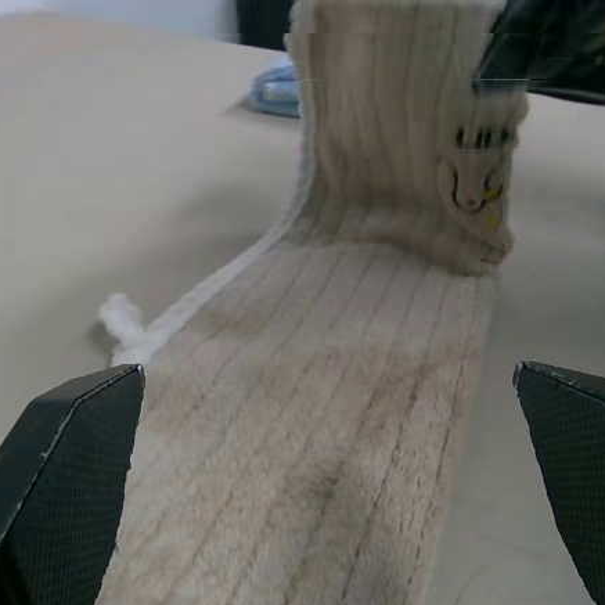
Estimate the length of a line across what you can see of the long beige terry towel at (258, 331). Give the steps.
Physical size ≈ 14.4 cm
Edge pixels: (104, 315), (480, 354)
Apparent size = √((480 − 104)² + (354 − 315)²) = 378 px
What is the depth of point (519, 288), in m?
0.25
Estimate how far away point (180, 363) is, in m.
0.18
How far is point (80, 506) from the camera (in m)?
0.07
